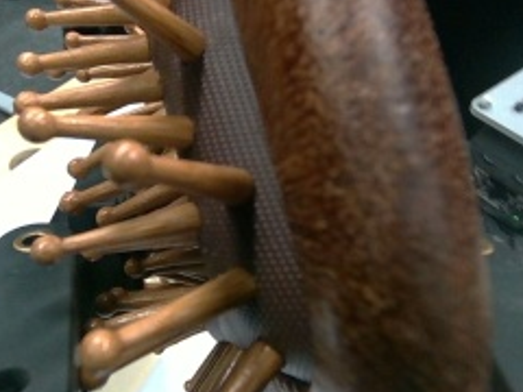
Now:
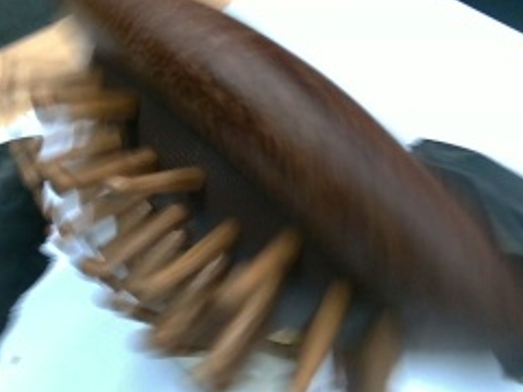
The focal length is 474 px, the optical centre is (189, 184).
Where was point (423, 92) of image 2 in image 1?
hidden
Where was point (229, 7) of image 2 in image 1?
hidden
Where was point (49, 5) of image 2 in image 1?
out of view
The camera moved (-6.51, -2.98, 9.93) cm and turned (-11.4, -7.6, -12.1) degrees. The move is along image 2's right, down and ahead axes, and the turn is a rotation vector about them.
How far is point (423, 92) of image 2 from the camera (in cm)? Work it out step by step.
Same point in image 1: hidden, so can't triangulate
Estimated depth ≈ 38.3 cm
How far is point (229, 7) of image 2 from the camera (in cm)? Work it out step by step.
Same point in image 1: hidden, so can't triangulate
Estimated depth ≈ 44.8 cm
